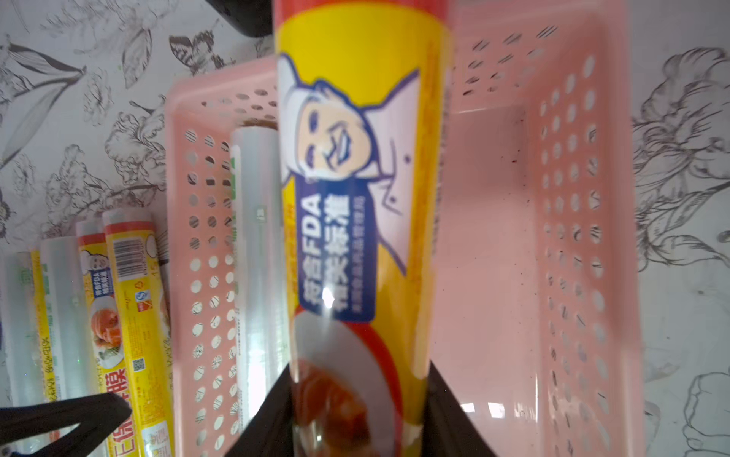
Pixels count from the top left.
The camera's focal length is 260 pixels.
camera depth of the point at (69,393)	27cm.
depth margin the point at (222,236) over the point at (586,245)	8cm.
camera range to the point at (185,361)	18cm.
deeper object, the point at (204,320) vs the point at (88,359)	The point at (88,359).
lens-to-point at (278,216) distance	20cm.
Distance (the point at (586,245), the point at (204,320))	24cm.
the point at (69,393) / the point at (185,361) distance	22cm.
